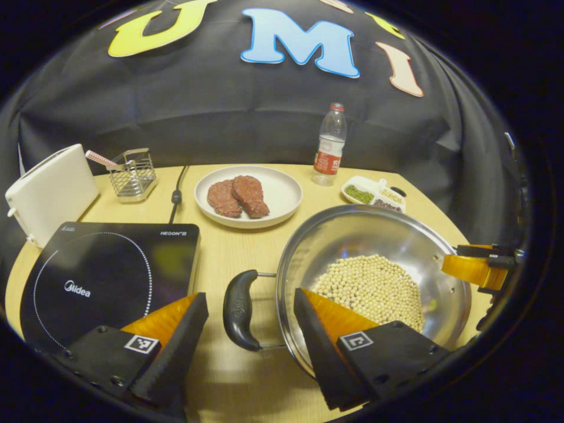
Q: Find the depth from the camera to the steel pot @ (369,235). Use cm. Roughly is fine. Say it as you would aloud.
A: Twenty-eight centimetres
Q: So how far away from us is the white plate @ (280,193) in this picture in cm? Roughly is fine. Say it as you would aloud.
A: Forty-one centimetres
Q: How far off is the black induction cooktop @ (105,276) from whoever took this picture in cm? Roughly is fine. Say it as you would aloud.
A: Thirteen centimetres
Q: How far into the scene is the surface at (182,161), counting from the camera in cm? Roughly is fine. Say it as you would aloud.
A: Forty-eight centimetres
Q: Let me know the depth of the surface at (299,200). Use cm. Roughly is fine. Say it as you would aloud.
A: Thirty-six centimetres
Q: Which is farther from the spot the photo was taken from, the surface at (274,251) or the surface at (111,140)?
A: The surface at (111,140)
